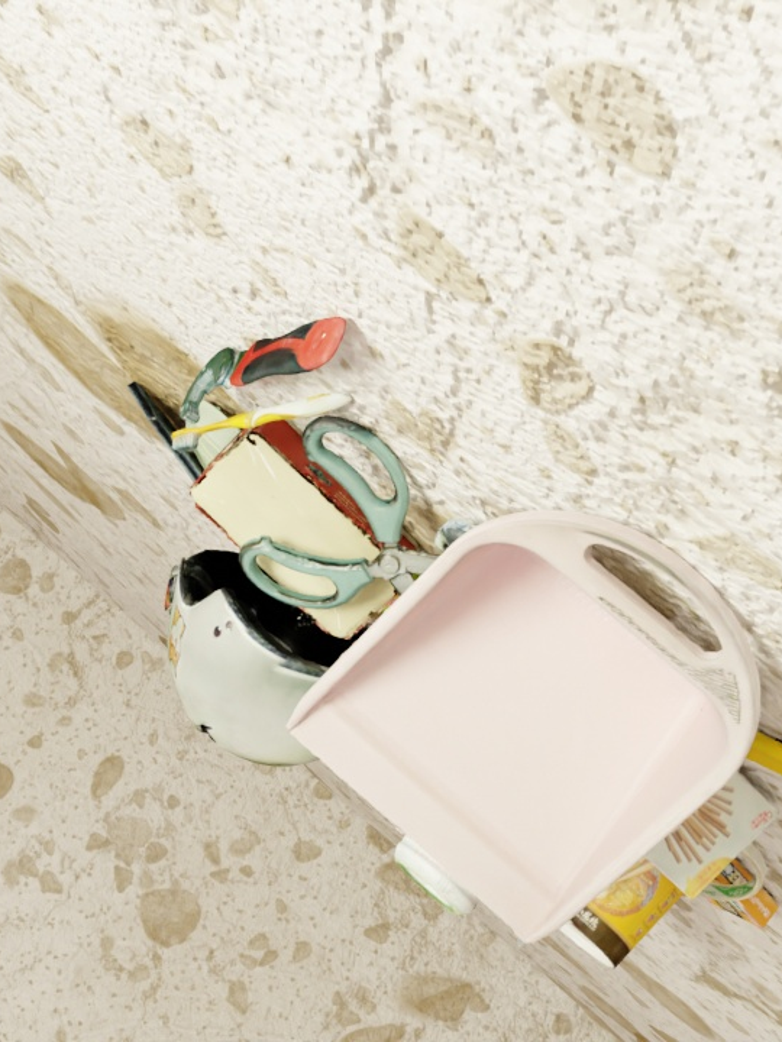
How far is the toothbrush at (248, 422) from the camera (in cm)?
93.8
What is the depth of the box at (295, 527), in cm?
100.0
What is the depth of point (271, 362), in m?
0.879
